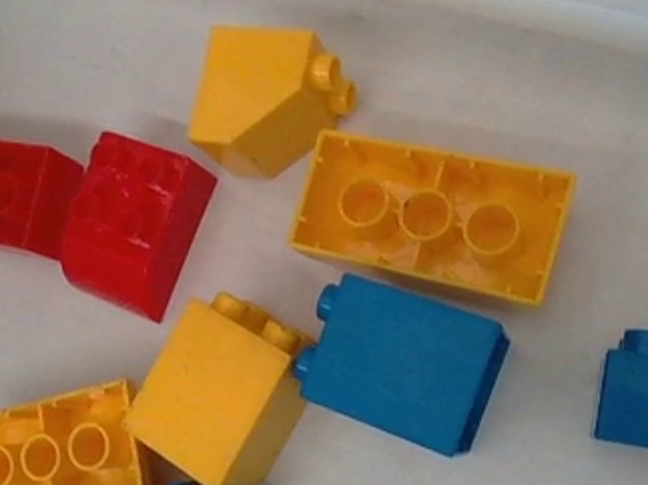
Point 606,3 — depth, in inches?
~7.1 in.
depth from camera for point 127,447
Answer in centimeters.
~20.9 cm.
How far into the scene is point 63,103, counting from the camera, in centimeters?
~26.2 cm.
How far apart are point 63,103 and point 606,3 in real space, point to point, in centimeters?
~16.8 cm.
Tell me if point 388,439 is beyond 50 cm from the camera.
No.
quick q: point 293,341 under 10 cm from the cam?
No.
